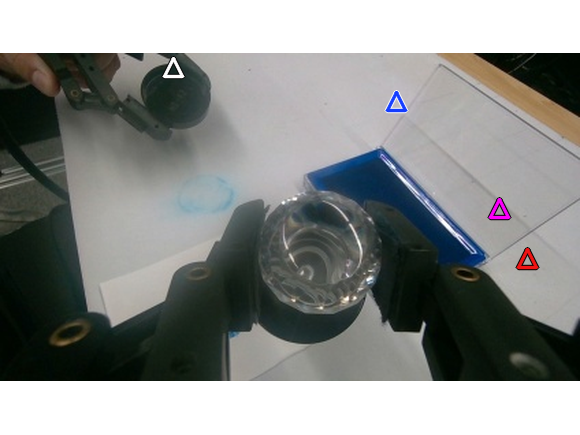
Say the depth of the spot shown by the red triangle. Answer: I'd estimate 24 centimetres.
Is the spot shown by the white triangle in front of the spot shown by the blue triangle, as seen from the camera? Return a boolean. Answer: True
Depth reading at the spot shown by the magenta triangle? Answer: Estimated at 27 centimetres.
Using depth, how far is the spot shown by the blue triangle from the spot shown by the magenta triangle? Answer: Approximately 17 centimetres.
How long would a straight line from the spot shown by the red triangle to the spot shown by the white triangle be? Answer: The distance is about 33 centimetres.
